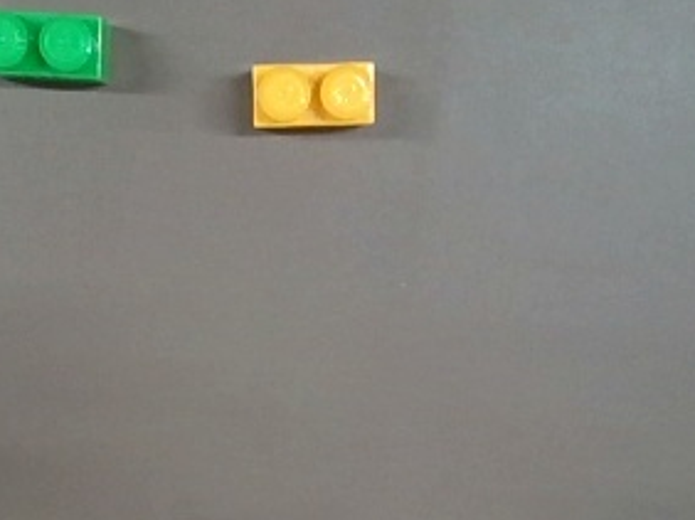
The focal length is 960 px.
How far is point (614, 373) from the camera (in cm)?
55.4
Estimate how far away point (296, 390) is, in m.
0.560
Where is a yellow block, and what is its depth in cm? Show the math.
Location: (294, 94)
Endpoints: (255, 97), (376, 93)
Span in pixels = √((376 − 255)² + (97 − 93)²) = 121 px
True span ≈ 6.0 cm
Distance from the camera = focal length × true span ÷ span in pixels = 960 × 6.0 ÷ 121 = 47.6 cm
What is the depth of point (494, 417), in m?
0.561
